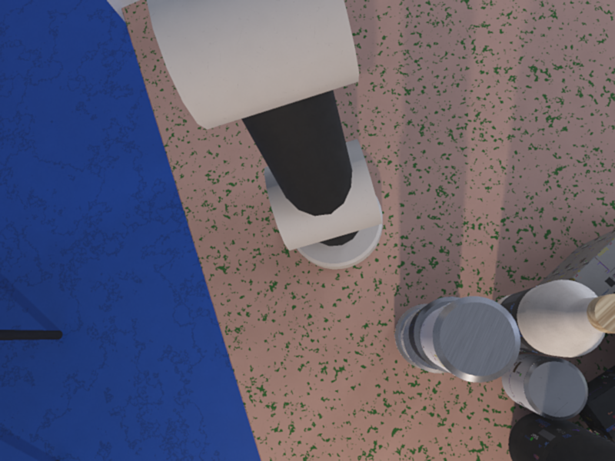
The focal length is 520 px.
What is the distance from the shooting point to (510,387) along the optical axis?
63.7 centimetres

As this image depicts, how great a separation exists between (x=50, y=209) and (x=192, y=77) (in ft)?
5.236

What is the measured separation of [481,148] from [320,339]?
358 mm

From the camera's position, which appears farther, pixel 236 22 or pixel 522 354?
pixel 522 354

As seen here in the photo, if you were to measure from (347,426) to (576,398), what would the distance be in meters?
0.288

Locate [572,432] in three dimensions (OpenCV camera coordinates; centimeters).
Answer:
(27.2, 20.8, 53.1)

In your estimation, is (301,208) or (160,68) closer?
(301,208)

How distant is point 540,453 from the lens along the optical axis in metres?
0.541

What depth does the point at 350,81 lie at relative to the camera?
351mm

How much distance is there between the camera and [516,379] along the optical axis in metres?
0.606

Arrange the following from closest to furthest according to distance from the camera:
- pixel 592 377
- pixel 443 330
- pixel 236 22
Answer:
pixel 236 22
pixel 443 330
pixel 592 377

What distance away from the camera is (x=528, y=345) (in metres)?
0.558

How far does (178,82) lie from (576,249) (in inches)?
23.39

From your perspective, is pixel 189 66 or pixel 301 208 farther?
pixel 301 208

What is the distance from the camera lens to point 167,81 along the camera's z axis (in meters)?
0.848

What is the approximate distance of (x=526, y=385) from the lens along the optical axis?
56.9cm

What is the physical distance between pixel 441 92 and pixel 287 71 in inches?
20.29

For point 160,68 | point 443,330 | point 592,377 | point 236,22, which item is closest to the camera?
point 236,22

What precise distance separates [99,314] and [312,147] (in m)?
1.387

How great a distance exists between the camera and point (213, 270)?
0.773m

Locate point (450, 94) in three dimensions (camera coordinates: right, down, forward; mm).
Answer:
(214, -203, 772)

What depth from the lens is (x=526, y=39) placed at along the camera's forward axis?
77.1cm

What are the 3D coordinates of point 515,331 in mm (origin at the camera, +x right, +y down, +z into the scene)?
(128, 62, 319)
